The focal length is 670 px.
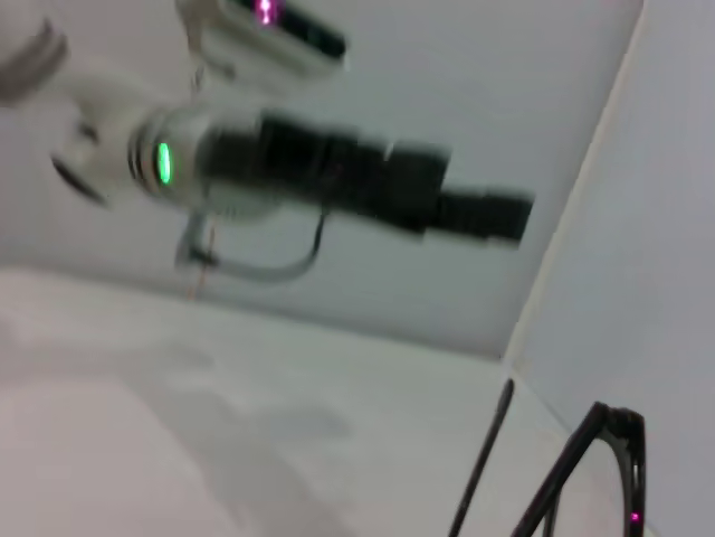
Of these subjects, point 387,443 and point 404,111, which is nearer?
point 387,443

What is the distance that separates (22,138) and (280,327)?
0.924ft

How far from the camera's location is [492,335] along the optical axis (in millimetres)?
737

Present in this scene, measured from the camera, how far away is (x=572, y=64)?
67.4 cm

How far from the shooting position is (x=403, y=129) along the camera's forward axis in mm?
667

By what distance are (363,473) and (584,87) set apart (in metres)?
0.448

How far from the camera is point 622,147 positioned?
649mm

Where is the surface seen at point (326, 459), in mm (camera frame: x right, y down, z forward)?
(-26, 129, 465)

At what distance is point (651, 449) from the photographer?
20.76 inches

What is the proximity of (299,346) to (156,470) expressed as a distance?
237mm

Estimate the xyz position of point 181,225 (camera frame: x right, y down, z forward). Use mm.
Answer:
(-174, -42, 644)

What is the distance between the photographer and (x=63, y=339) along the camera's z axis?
506 millimetres

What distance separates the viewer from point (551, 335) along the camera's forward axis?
2.242ft

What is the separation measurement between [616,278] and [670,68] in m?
0.193

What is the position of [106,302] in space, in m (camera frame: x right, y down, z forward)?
(-0.223, 0.028, 0.588)

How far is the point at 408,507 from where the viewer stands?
1.458 feet

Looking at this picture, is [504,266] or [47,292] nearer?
[47,292]

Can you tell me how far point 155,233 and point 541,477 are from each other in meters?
0.410

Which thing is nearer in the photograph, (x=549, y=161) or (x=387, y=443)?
(x=387, y=443)

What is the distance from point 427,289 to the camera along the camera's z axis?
2.331 ft

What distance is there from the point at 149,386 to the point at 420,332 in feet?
1.052
